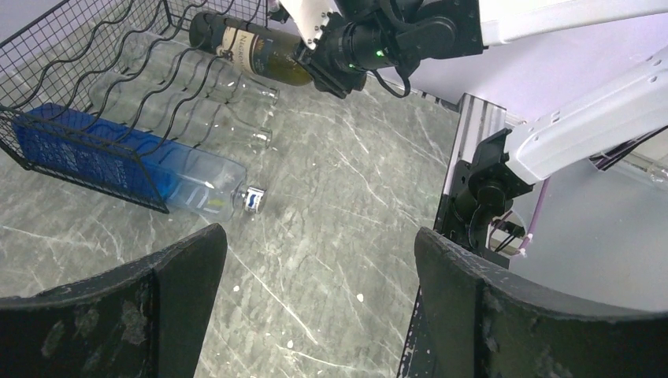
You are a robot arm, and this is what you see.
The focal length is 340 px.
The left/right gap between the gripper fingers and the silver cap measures 0.09 m left.
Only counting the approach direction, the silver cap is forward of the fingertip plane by 0.18 m.
